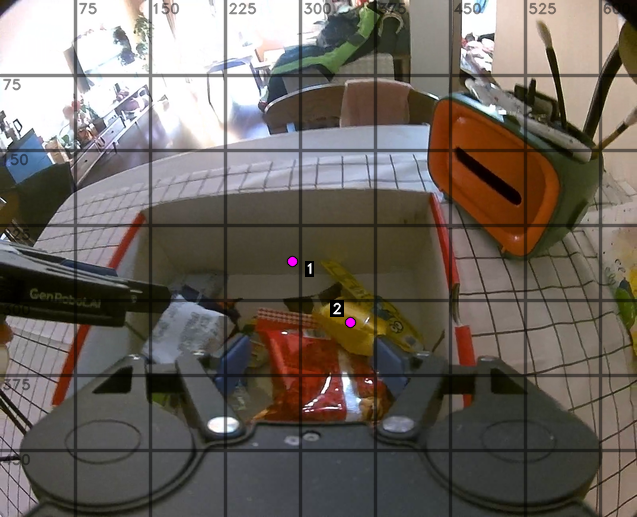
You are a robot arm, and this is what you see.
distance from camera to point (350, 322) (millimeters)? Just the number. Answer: 195
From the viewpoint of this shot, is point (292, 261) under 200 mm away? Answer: no
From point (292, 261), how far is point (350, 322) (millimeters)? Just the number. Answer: 118
